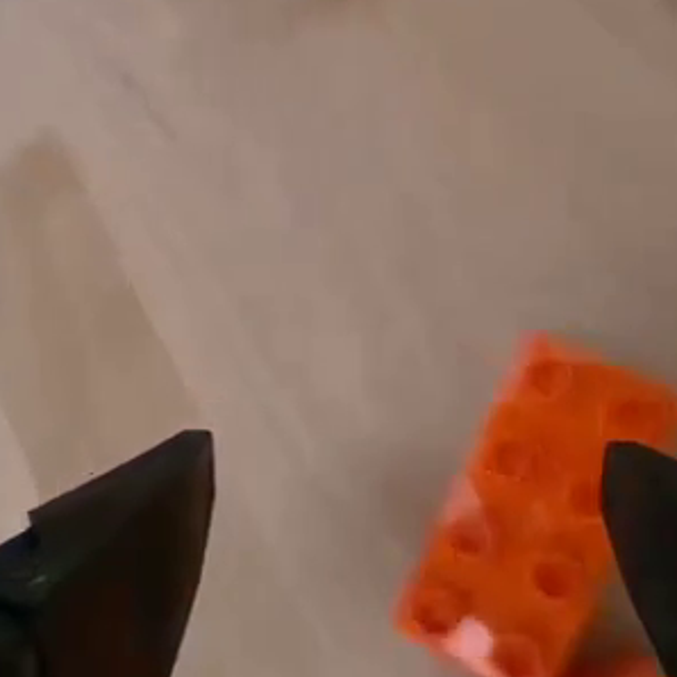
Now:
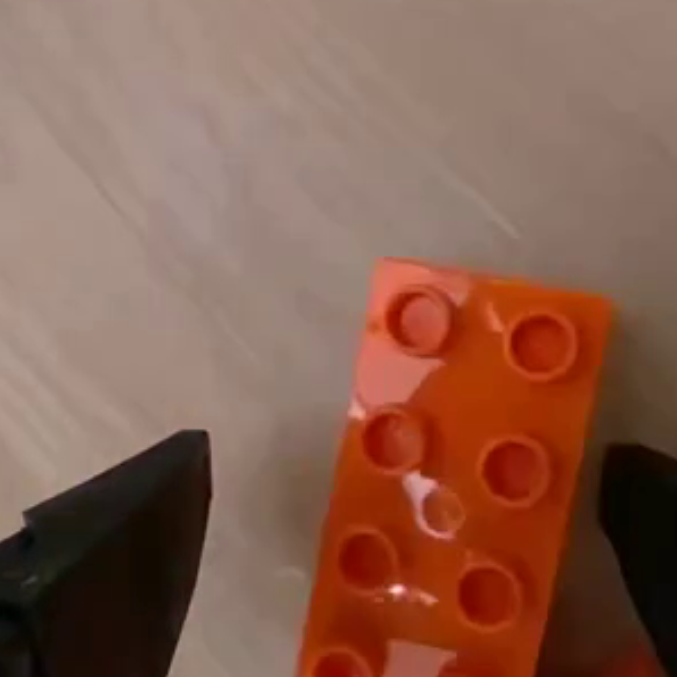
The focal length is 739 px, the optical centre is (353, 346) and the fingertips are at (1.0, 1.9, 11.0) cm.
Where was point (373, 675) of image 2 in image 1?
[459, 618]
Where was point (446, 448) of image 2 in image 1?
[544, 472]
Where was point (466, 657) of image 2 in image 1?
[529, 617]
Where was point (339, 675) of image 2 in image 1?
[434, 613]
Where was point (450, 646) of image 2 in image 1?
[519, 607]
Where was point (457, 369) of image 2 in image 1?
[568, 416]
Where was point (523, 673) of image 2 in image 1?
[566, 634]
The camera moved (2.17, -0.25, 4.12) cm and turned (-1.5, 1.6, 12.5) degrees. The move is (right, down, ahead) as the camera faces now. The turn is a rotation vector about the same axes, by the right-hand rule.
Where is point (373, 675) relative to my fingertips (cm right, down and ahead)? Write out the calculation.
In image 1: (459, 618)
Lens distortion: small
With the camera's turn undone = (459, 618) rotated by (1.5, -1.6, -12.5) degrees = (491, 569)
Disparity in x = 491 - 373 = 118 px
Pixels from centre = 491 - 353 = 138 px
Depth = (focal length × move right - pixels from centre × move ahead) / disparity = (739 × 2.17 - 138 × 4.12) / 118 = (1603.63 - 568.56) / 118 = 1035.07 / 118 = 8.8 cm
Right of the camera = (x - centre x) × depth / focal length = (373 - 353) × 8.8 / 739 = 0.2 cm
Down from the camera = (y - centre y) × depth / focal length = (675 - 346) × 8.8 / 739 = 3.9 cm
From the fingertips = (right, down, depth) - fingertips = (0.2, 3.9, 8.8) - (1.0, 1.9, 11.0) = (-0.8, 2.0, -2.2) cm
Between the fingers? maybe
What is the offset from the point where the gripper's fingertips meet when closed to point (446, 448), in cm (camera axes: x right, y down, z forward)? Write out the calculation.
In image 1: (544, 472)
Lens distortion: small
With the camera's turn undone = (544, 472) rotated by (1.5, -1.6, -12.5) degrees = (542, 410)
Disparity in x = 542 - 446 = 96 px
Pixels from centre = 542 - 353 = 189 px
Depth = (focal length × move right - pixels from centre × move ahead) / disparity = (739 × 2.17 - 189 × 4.12) / 96 = (1603.63 - 778.68) / 96 = 824.95 / 96 = 8.6 cm
Right of the camera = (x - centre x) × depth / focal length = (446 - 353) × 8.6 / 739 = 1.1 cm
Down from the camera = (y - centre y) × depth / focal length = (448 - 346) × 8.6 / 739 = 1.2 cm
From the fingertips = (right, down, depth) - fingertips = (1.1, 1.2, 8.6) - (1.0, 1.9, 11.0) = (0.1, -0.7, -2.4) cm
Between the fingers? maybe
